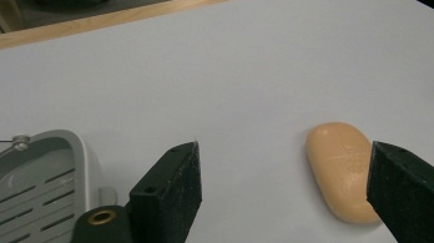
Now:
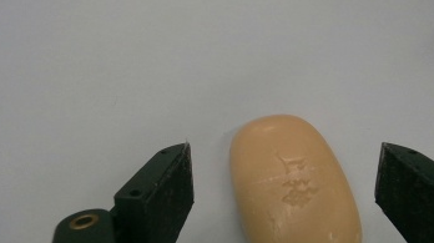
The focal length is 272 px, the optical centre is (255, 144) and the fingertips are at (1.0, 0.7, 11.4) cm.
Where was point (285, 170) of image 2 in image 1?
[347, 153]
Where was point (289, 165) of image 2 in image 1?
[349, 150]
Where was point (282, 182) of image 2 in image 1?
[346, 159]
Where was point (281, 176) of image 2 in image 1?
[345, 156]
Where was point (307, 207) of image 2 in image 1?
[362, 174]
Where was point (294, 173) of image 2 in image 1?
[353, 155]
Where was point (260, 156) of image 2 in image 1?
[330, 144]
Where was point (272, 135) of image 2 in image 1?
[336, 133]
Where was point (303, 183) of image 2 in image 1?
[358, 161]
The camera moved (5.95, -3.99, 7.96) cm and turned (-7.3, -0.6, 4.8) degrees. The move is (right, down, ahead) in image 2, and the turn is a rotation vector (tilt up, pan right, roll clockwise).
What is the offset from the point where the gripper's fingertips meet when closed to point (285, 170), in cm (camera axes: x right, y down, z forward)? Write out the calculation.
Match in image 1: (347, 153)
Lens distortion: small
With the camera's turn undone = (347, 153) rotated by (7.3, 0.6, -4.8) degrees = (350, 110)
Shift in x = 350 - 285 = 65 px
Pixels from centre = 350 - 255 = 95 px
Depth = (focal length · move right - pixels from centre · move ahead) / shift = (272 · 5.95 - 95 · 7.96) / 65 = (1618.4 - 756.2) / 65 = 862.2 / 65 = 13.3 cm
Right of the camera = (x - centre x) · depth / focal length = (285 - 255) · 13.3 / 272 = 1.5 cm
Down from the camera = (y - centre y) · depth / focal length = (170 - 144) · 13.3 / 272 = 1.3 cm
Offset = (right, down, depth) - fingertips = (1.5, 1.3, 13.3) - (1.0, 0.7, 11.4) = (0.5, 0.6, 1.9) cm
If I closed now, would that point be between the fingertips? no
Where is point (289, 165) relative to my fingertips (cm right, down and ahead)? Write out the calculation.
Match in image 1: (349, 150)
Lens distortion: small
With the camera's turn undone = (349, 150) rotated by (7.3, 0.6, -4.8) degrees = (352, 107)
Shift in x = 352 - 289 = 63 px
Pixels from centre = 352 - 255 = 97 px
Depth = (focal length · move right - pixels from centre · move ahead) / shift = (272 · 5.95 - 97 · 7.96) / 63 = (1618.4 - 772.12) / 63 = 846.28 / 63 = 13.4 cm
Right of the camera = (x - centre x) · depth / focal length = (289 - 255) · 13.4 / 272 = 1.7 cm
Down from the camera = (y - centre y) · depth / focal length = (165 - 144) · 13.4 / 272 = 1.0 cm
Offset = (right, down, depth) - fingertips = (1.7, 1.0, 13.4) - (1.0, 0.7, 11.4) = (0.7, 0.3, 2.0) cm
If I closed now, would that point be between the fingertips? no
